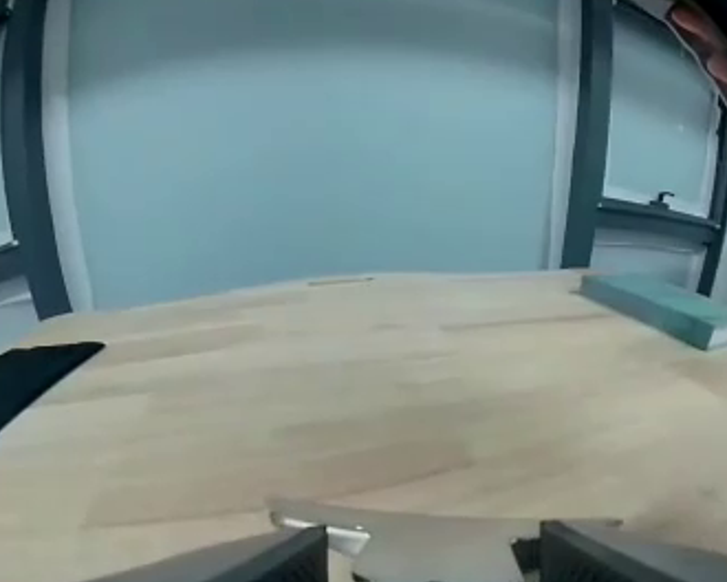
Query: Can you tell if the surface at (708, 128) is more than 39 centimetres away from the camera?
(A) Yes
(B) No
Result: (A)
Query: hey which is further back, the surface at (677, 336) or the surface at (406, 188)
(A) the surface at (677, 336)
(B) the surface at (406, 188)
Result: (B)
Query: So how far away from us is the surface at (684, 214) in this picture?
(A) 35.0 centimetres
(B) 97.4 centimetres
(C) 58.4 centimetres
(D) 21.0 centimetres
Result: (B)
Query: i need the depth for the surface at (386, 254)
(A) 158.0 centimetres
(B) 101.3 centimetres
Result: (B)
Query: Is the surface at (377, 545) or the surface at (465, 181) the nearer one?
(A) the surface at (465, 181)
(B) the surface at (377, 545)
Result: (B)
